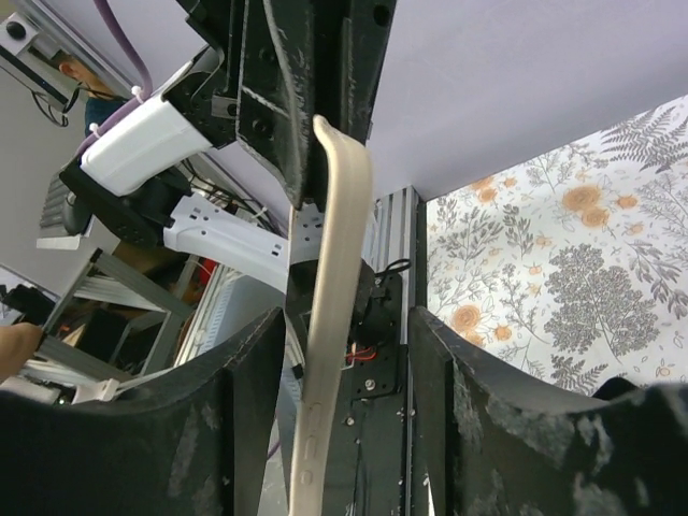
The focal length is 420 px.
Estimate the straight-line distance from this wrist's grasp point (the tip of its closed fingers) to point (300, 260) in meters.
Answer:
0.037

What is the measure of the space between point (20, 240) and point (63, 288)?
280 mm

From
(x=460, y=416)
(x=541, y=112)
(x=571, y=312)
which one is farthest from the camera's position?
(x=541, y=112)

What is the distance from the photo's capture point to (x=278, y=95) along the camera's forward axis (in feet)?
0.601

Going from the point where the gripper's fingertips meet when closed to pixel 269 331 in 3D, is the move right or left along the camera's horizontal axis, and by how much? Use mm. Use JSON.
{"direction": "left", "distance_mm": 22}

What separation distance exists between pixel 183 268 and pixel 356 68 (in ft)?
9.502

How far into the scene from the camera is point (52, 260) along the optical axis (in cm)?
198.2

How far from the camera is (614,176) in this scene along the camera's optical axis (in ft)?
1.776

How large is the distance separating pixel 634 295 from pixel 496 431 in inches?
18.47

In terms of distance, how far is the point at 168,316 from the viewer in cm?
240.9

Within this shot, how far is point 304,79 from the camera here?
0.147 meters

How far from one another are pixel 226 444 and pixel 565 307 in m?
0.477

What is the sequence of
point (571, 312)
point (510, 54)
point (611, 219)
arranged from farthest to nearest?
point (510, 54) → point (611, 219) → point (571, 312)

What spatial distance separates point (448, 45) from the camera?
59.7cm

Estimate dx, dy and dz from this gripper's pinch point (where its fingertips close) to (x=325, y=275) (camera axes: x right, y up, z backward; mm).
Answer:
(-5, 16, 30)

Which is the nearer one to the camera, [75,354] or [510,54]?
[510,54]

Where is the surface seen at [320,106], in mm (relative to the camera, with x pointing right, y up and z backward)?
(-11, 62, -167)

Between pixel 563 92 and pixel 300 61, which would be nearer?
pixel 300 61

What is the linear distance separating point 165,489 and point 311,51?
14.2 centimetres

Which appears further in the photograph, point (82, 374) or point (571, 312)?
point (82, 374)

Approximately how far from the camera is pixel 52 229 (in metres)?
0.801

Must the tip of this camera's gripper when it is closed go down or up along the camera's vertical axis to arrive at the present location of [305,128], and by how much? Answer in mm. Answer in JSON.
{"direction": "up", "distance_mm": 64}

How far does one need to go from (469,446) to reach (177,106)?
0.326 m

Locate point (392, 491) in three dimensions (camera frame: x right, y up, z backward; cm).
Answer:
(5.0, -25.6, -46.7)

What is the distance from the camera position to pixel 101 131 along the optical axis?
1.310 feet

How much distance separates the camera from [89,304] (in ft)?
8.846

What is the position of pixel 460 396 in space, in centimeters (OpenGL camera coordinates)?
(2.2, -2.6, -8.2)
